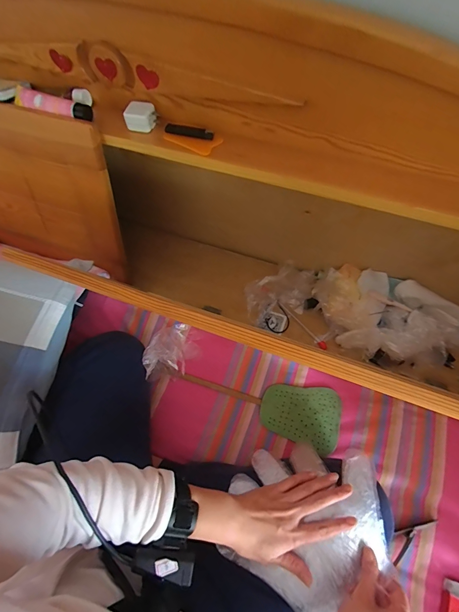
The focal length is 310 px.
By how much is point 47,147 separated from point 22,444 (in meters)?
0.512

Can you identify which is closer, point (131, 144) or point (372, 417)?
point (131, 144)

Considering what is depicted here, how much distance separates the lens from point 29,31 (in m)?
0.592

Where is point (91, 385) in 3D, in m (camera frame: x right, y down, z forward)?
(-0.257, 0.148, 0.574)

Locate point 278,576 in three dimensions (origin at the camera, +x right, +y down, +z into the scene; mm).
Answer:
(65, 360, 411)

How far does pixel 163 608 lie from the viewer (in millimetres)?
330

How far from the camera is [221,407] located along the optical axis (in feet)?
2.087

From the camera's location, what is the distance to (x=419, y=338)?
0.592 meters

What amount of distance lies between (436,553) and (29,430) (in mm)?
694

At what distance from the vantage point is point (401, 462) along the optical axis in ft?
1.838

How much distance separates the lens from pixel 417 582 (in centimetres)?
49.2

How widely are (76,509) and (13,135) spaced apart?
626 mm

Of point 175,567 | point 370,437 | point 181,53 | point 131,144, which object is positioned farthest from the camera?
point 370,437

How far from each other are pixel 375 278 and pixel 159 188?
1.707 ft

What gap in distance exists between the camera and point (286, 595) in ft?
1.319

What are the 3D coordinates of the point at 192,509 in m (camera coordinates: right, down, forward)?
(-0.046, 0.250, 0.377)

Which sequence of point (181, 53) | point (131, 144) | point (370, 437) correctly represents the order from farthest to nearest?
point (370, 437), point (131, 144), point (181, 53)

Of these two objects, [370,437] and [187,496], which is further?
[370,437]

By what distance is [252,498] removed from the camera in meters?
0.429

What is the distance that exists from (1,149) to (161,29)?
0.422m

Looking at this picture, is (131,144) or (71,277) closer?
(71,277)

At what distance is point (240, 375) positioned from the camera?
65.2 centimetres

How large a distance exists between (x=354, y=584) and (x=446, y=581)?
21.3 cm
